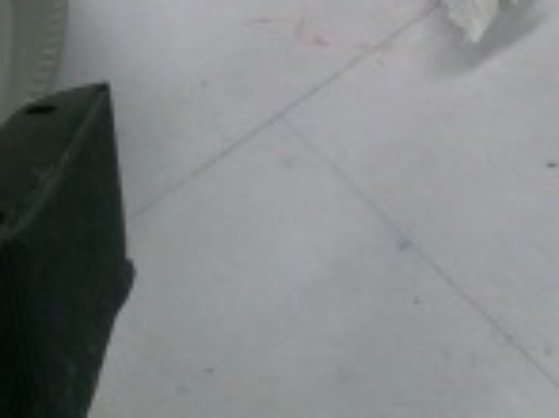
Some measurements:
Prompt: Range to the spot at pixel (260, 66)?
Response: 20.0 cm.

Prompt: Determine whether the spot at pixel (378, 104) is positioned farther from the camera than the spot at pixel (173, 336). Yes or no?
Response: Yes.

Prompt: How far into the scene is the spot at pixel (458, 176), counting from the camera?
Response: 18.3 cm.

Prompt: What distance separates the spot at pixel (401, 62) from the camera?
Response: 19.9 cm.

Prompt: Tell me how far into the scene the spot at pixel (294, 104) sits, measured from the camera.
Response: 19.4 cm.

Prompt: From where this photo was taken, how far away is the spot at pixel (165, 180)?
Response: 18.5 cm.

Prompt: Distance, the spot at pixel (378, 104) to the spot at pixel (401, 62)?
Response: 1.4 cm.

